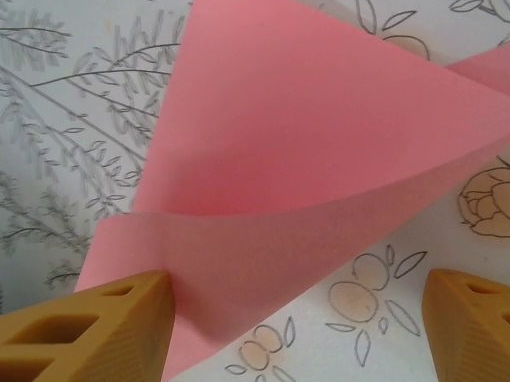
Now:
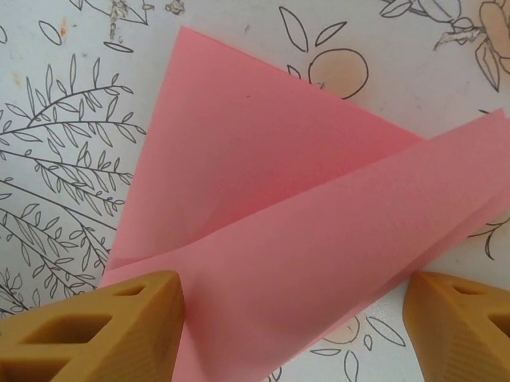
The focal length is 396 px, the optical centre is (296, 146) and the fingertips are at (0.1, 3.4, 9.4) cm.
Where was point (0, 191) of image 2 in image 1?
[74, 125]
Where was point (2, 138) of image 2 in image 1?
[85, 77]
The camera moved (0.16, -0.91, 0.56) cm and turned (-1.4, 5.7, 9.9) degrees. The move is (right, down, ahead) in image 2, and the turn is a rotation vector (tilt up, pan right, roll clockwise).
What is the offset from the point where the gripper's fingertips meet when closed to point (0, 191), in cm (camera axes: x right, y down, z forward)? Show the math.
Same point in image 1: (74, 125)
Lens distortion: small
Corrected for the turn = (74, 125) rotated by (1.4, -5.7, -9.9) degrees = (18, 158)
Parallax in y = 158 − 191 = -33 px
Pixels from centre = 158 − 146 = 12 px
Depth = (focal length × move down − pixels from centre × move ahead) ÷ parallax = (396 × (-0.91) − 12 × 0.56) ÷ (-33) = (-360.36 − 6.72) ÷ (-33) = -367.08 ÷ (-33) = 11.1 cm
Right of the camera = (x − centre x) × depth ÷ focal length = (0 − 296) × 11.1 ÷ 396 = -8.3 cm
Down from the camera = (y − centre y) × depth ÷ focal length = (191 − 146) × 11.1 ÷ 396 = 1.3 cm
Offset = (right, down, depth) − fingertips = (-8.3, 1.3, 11.1) − (0.1, 3.4, 9.4) = (-8.4, -2.1, 1.7) cm
Between the fingers? no
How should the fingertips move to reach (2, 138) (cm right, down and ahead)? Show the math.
Same point in image 1: (85, 77)
Lens distortion: small
Corrected for the turn = (85, 77) rotated by (1.4, -5.7, -9.9) degrees = (20, 106)
Parallax in y = 106 − 138 = -32 px
Pixels from centre = 106 − 146 = -40 px
Depth = (focal length × move down − pixels from centre × move ahead) ÷ parallax = (396 × (-0.91) − (-40) × 0.56) ÷ (-32) = (-360.36 − (-22.4)) ÷ (-32) = -337.96 ÷ (-32) = 10.6 cm
Right of the camera = (x − centre x) × depth ÷ focal length = (2 − 296) × 10.6 ÷ 396 = -7.9 cm
Down from the camera = (y − centre y) × depth ÷ focal length = (138 − 146) × 10.6 ÷ 396 = -0.2 cm
Offset = (right, down, depth) − fingertips = (-7.9, -0.2, 10.6) − (0.1, 3.4, 9.4) = (-8.0, -3.6, 1.2) cm
Between the fingers? no
